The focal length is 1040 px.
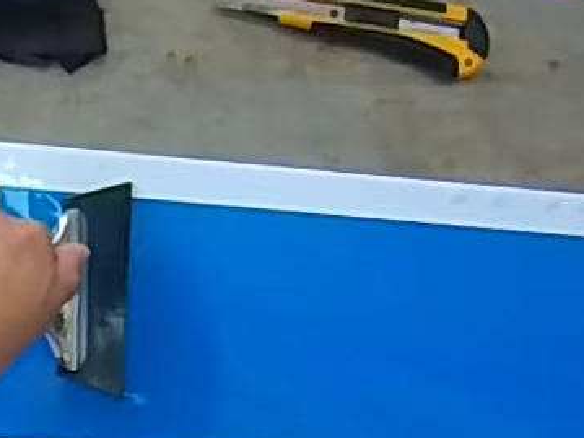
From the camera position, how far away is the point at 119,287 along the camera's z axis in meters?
0.61

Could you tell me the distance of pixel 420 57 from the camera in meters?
0.65

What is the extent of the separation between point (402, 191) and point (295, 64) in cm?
10.3

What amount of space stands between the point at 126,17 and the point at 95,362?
209mm

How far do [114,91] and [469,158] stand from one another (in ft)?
0.74

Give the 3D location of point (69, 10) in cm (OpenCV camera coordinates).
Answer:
(-13.1, -12.2, 60.4)

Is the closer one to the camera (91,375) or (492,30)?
(91,375)

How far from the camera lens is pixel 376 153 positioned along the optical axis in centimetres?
65.1

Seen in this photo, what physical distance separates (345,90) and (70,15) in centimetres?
17.3

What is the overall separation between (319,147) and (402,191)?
59 mm

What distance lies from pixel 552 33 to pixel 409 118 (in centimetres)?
10.9

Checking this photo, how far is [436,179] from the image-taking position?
2.152ft

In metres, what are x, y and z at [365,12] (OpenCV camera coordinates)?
(0.045, -0.128, 0.641)

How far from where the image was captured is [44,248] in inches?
20.30

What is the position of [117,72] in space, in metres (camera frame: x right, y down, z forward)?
(-0.106, -0.089, 0.627)

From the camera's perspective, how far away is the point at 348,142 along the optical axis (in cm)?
64.6

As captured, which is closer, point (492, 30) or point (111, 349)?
point (111, 349)

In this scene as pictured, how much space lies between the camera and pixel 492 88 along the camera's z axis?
66.5 cm

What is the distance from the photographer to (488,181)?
0.66 metres

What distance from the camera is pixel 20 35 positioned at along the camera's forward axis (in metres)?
0.60
